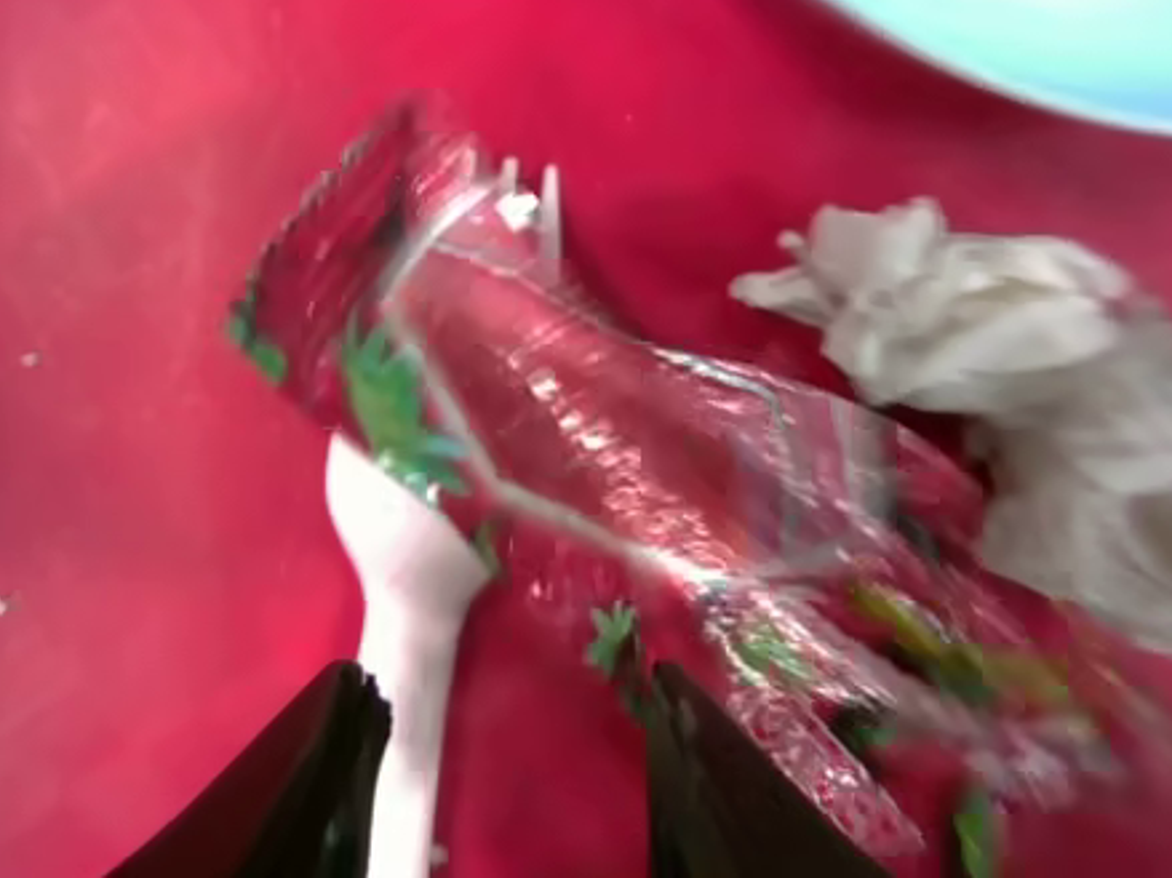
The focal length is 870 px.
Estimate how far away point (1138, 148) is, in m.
0.112
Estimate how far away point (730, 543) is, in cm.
10.2
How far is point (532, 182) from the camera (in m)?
0.107
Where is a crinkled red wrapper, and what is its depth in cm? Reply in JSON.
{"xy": [647, 452], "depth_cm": 9.9}
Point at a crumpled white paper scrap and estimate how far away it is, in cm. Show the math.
Pixel: (1047, 398)
Opposite edges: (1008, 577), (1118, 268)
Size in pixels = √((1118 − 1008)² + (577 − 268)²) = 328 px
Actual size ≈ 3.6 cm
Distance from the camera = focal length × actual size / size in pixels = 870 × 3.6 / 328 = 9.5 cm
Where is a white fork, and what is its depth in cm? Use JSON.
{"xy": [415, 583], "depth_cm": 10.9}
